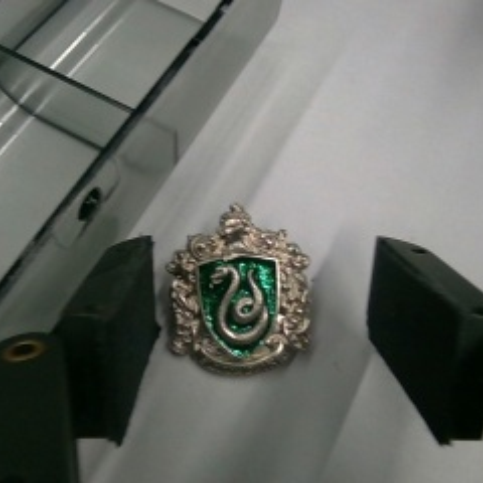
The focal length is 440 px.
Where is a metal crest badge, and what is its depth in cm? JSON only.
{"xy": [238, 268], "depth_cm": 10.3}
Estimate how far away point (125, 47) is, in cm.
14.2
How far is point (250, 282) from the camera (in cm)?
10.2
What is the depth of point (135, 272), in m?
0.079
